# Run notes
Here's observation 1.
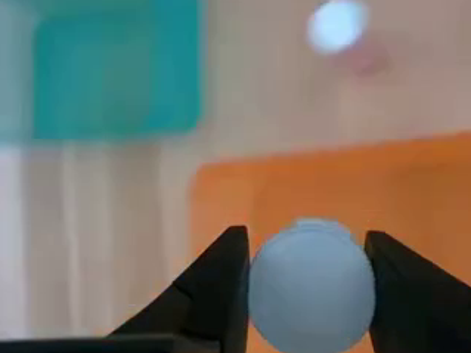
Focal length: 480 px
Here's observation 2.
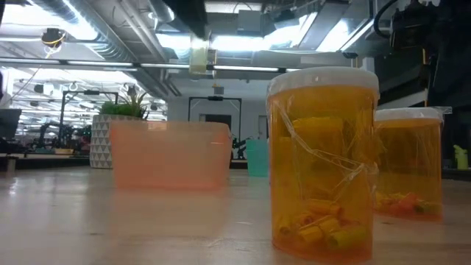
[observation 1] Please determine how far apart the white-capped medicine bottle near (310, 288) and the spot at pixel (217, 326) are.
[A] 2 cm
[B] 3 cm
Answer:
[B] 3 cm
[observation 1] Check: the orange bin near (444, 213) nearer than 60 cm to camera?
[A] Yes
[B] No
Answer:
[A] Yes
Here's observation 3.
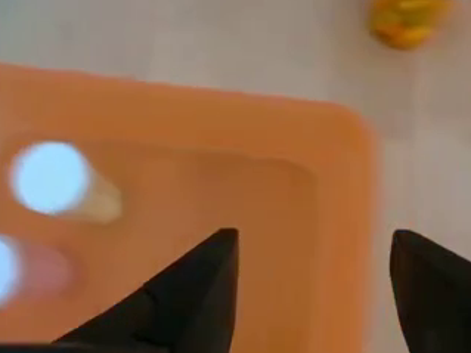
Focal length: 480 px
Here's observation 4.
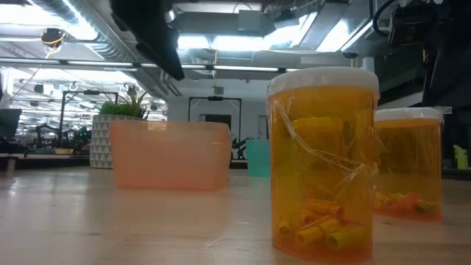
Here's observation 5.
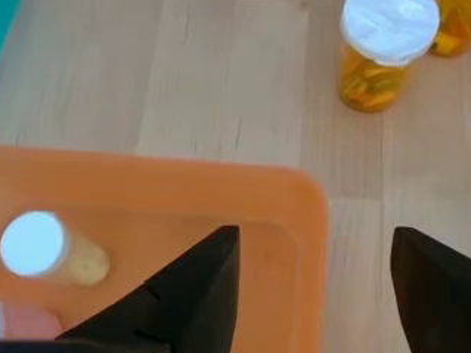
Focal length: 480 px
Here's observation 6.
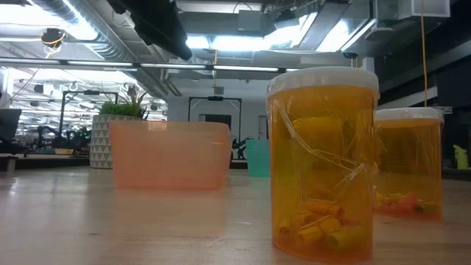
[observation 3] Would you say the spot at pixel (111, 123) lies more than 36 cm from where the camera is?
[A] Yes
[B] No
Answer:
[B] No
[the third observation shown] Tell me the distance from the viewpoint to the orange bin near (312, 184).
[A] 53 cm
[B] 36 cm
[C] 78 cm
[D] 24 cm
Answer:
[D] 24 cm
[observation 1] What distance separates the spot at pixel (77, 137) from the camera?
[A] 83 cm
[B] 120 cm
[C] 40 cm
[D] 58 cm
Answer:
[C] 40 cm
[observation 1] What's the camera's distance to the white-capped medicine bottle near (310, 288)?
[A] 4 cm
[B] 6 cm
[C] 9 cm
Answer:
[C] 9 cm
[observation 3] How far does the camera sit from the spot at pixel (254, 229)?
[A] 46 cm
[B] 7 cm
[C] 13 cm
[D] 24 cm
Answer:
[D] 24 cm
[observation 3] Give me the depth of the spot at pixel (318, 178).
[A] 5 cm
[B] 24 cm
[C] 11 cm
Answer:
[B] 24 cm
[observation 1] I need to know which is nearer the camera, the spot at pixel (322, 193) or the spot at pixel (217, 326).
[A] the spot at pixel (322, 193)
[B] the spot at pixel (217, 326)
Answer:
[B] the spot at pixel (217, 326)
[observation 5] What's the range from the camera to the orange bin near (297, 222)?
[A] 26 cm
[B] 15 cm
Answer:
[A] 26 cm
